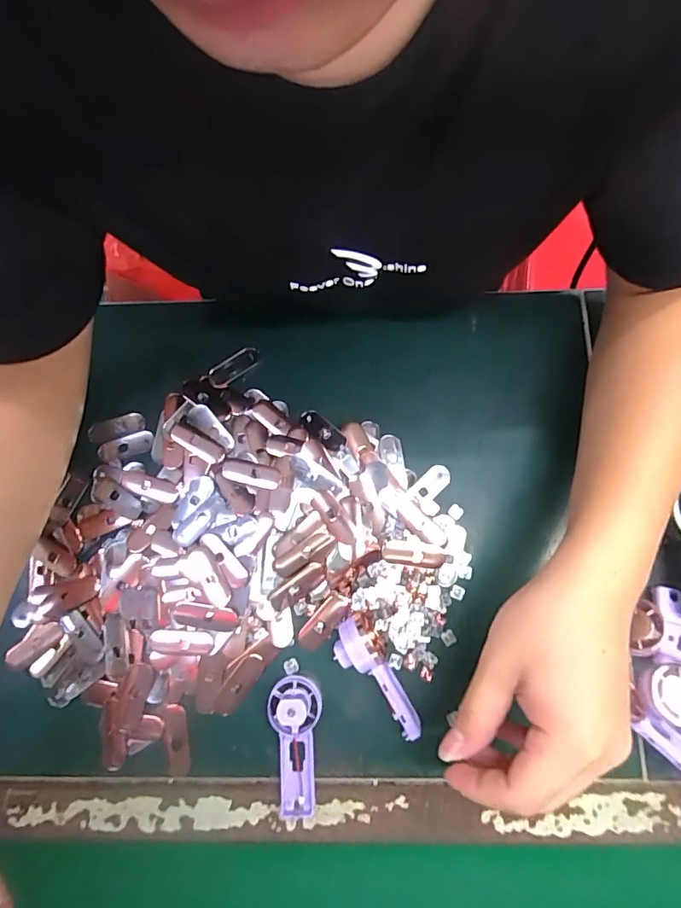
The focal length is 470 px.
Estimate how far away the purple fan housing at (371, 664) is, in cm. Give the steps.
Endpoints: (337, 627), (419, 738)
Physical span: about 10.3 cm
Span in pixels = sqrt((419 - 337)^2 + (738 - 627)^2) = 138 px
Depth = focal length * physical span / span in pixels = 470 * 10.3 / 138 = 35.1 cm
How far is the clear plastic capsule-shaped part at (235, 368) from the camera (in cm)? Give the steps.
Endpoints: (210, 384), (259, 352)
Physical span: about 5.3 cm
Span in pixels = sqrt((259 - 210)^2 + (384 - 352)^2) = 59 px
Depth = focal length * physical span / span in pixels = 470 * 5.3 / 59 = 42.2 cm
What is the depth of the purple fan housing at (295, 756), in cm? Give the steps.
Endpoints: (294, 673), (294, 820)
Physical span: about 10.9 cm
Span in pixels = 820 - 673 = 147 px
Depth = focal length * physical span / span in pixels = 470 * 10.9 / 147 = 34.9 cm
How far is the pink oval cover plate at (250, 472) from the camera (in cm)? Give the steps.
Endpoints: (221, 468), (279, 481)
Physical span: about 5.1 cm
Span in pixels = sqrt((279 - 221)^2 + (481 - 468)^2) = 59 px
Depth = focal length * physical span / span in pixels = 470 * 5.1 / 59 = 40.6 cm
